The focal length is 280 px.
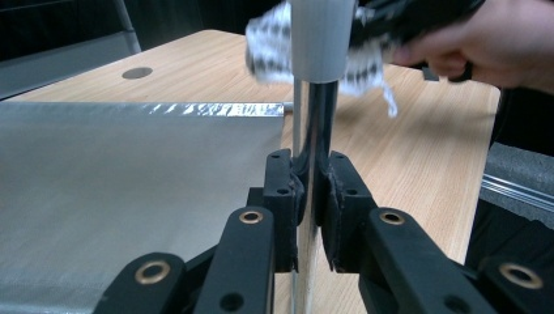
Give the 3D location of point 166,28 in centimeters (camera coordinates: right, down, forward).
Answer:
(-76.0, -89.1, 194.9)

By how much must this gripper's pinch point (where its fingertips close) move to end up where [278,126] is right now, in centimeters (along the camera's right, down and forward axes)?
(-0.7, -4.3, 22.9)

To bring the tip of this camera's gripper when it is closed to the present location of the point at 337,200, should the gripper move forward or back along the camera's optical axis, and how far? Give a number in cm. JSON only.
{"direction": "back", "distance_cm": 3.1}

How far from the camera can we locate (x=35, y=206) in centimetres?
25.3

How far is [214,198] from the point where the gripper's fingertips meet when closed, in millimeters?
159

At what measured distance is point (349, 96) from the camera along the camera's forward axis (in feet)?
1.30

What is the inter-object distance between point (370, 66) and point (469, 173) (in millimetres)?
141

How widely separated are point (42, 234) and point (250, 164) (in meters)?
0.18

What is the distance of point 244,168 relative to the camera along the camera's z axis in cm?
28.4

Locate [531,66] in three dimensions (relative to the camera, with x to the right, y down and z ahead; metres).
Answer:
(0.219, -0.078, 0.241)

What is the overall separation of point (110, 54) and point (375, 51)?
1668 mm

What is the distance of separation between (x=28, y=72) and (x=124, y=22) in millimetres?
515

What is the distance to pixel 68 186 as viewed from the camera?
0.889 ft

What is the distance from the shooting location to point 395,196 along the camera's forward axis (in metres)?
0.25

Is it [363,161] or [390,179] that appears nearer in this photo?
[390,179]

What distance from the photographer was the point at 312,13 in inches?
2.54

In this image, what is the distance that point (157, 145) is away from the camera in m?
0.32

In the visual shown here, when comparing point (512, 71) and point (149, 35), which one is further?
point (149, 35)

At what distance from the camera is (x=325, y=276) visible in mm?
195

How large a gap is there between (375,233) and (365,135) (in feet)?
0.89

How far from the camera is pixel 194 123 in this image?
0.35 metres

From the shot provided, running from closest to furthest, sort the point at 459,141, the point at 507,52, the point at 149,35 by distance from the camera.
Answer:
the point at 507,52 < the point at 459,141 < the point at 149,35

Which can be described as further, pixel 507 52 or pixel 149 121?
pixel 149 121

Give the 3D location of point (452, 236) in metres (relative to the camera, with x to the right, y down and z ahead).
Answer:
(0.136, 0.061, 0.216)

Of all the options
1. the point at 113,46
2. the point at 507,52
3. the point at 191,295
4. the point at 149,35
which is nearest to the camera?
the point at 191,295

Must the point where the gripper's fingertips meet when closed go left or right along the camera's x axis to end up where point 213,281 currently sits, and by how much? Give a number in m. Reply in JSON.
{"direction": "left", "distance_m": 0.022}

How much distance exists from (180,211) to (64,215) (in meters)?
0.10
